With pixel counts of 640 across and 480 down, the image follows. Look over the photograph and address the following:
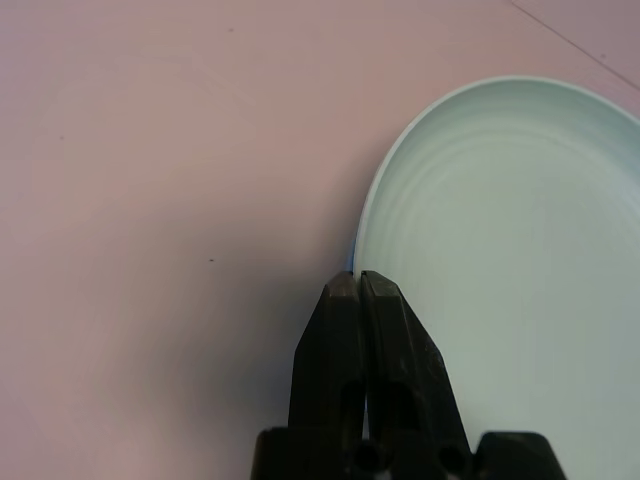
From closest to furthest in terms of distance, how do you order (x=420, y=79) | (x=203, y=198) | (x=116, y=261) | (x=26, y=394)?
(x=26, y=394)
(x=116, y=261)
(x=203, y=198)
(x=420, y=79)

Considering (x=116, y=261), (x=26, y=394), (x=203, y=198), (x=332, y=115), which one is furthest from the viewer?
(x=332, y=115)

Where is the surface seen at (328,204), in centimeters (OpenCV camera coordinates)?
(0.4, -1.7, 19.1)

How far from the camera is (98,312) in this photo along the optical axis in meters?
0.15

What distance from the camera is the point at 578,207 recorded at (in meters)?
0.18

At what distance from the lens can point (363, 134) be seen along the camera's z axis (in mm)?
214

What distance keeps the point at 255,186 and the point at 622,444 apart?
0.18 meters

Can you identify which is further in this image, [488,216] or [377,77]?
[377,77]

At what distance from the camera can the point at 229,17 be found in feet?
0.73

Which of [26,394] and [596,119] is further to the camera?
[596,119]

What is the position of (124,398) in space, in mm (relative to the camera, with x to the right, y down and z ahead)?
(-70, 56, 139)

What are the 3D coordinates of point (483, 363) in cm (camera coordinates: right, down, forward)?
(6.3, 4.7, 15.1)

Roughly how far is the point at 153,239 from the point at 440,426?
0.14m

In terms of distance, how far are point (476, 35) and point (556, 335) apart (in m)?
0.22

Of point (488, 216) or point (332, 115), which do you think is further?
point (332, 115)

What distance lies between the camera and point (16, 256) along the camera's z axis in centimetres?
14.7

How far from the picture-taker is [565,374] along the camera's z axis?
156mm

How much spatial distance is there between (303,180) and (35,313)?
0.12 metres

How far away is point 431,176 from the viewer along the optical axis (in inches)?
6.35

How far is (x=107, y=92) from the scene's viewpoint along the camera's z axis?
0.18m

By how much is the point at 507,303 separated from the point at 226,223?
12.4cm

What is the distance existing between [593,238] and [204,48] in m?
0.21

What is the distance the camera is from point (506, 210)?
0.558 ft
